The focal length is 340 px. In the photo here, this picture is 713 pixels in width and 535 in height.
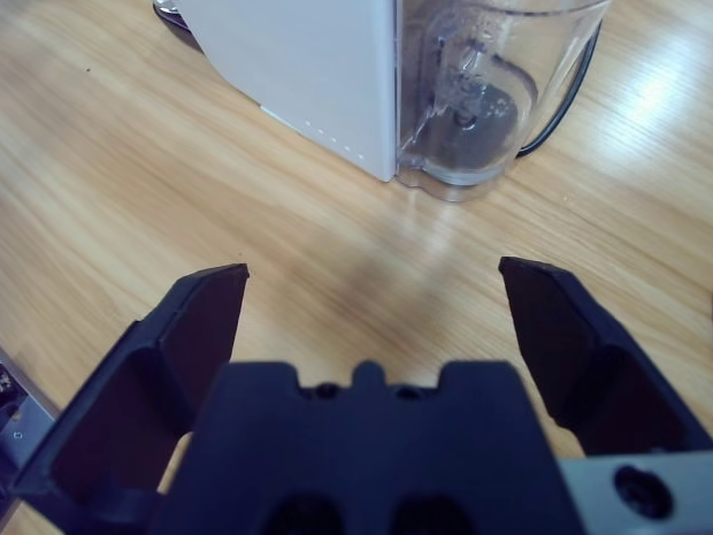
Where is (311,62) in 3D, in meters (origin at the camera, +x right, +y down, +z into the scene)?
(-0.024, -0.109, 0.187)

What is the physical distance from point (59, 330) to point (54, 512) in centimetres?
27.4

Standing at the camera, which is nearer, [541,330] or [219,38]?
[541,330]

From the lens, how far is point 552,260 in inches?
9.14

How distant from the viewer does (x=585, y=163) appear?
0.247 metres

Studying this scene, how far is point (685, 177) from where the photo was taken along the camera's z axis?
23.6cm

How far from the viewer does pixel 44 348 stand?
0.840 feet

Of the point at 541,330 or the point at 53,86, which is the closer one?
the point at 541,330

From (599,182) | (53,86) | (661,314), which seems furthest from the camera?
(53,86)

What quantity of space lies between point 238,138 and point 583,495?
0.304m

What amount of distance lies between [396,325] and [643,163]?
215mm

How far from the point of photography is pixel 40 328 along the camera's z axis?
0.260 meters

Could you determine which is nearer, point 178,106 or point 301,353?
point 301,353

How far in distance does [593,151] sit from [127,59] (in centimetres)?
40.3

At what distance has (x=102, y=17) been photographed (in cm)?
33.8

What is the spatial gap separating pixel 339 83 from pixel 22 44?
387 mm

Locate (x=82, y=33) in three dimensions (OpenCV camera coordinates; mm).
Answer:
(-265, -226, 335)

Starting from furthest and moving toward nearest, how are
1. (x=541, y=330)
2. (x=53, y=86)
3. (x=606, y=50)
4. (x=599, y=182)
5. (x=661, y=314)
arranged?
1. (x=53, y=86)
2. (x=606, y=50)
3. (x=599, y=182)
4. (x=661, y=314)
5. (x=541, y=330)

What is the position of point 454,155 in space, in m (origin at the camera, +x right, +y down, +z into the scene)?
(0.057, -0.064, 0.198)

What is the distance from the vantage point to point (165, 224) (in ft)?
0.890

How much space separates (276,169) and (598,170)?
0.788 ft

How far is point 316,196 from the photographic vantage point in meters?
0.264

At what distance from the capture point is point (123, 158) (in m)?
0.291
